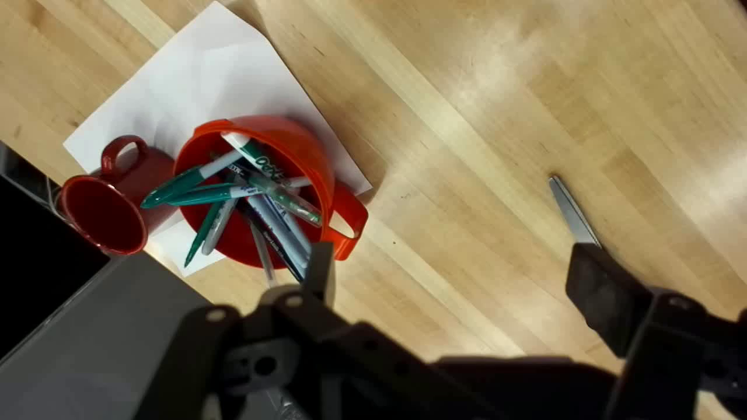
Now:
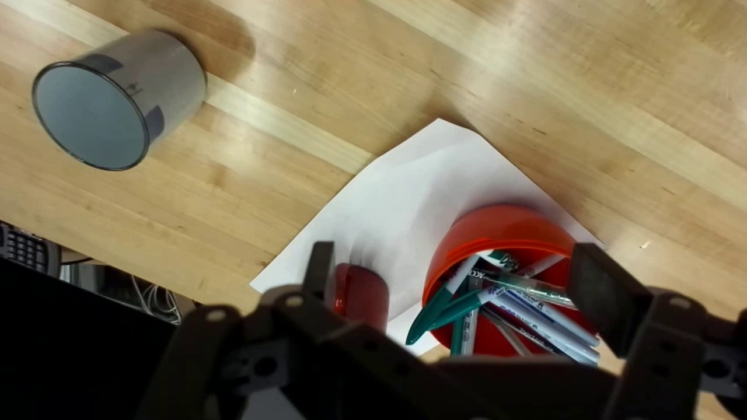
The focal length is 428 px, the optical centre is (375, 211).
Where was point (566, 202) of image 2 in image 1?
[340, 132]
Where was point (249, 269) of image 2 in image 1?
[62, 127]
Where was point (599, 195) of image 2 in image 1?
[368, 133]
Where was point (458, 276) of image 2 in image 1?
[215, 164]
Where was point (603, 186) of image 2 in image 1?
[371, 124]
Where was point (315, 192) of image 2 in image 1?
[123, 58]
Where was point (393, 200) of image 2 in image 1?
[191, 86]
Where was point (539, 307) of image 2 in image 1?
[282, 214]
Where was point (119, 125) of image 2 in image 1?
out of view
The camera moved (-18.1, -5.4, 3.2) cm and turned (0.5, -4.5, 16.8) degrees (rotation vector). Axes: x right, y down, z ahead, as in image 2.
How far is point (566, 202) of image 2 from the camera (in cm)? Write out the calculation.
In image 1: (340, 132)
Lens distortion: small
With the camera's turn undone = (340, 132) rotated by (-0.5, 4.5, -16.8) degrees = (353, 145)
Parallax in x = 353 - 566 = -213 px
Pixels from centre = 353 - 375 = -22 px
Depth = (focal length * move right - pixels from centre * move ahead) / parallax = (428 * (-18.1) - (-22) * 3.2) / (-213) = (-7746.8 - (-70.4)) / (-213) = -7676.4 / (-213) = 36.0 cm
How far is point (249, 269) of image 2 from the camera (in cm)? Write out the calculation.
In image 1: (62, 127)
Lens distortion: small
With the camera's turn undone = (62, 127) rotated by (-0.5, 4.5, -16.8) degrees = (101, 219)
Parallax in x = 101 - 249 = -148 px
Pixels from centre = 101 - 375 = -274 px
Depth = (focal length * move right - pixels from centre * move ahead) / parallax = (428 * (-18.1) - (-274) * 3.2) / (-148) = (-7746.8 - (-876.8)) / (-148) = -6870 / (-148) = 46.4 cm
